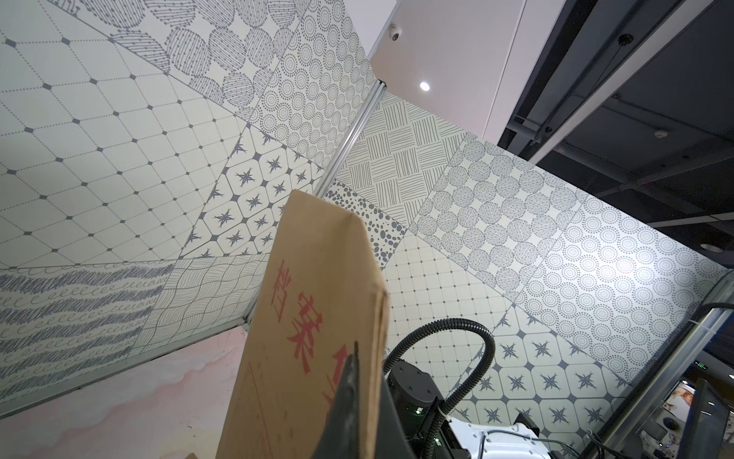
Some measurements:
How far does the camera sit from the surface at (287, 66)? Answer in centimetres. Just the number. 57.1
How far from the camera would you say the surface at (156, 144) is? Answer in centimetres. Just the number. 43.9
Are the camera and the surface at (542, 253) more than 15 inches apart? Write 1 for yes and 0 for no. 1
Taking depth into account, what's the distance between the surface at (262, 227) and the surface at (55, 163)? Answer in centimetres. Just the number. 46.9
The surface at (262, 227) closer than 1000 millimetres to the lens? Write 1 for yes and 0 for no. 1
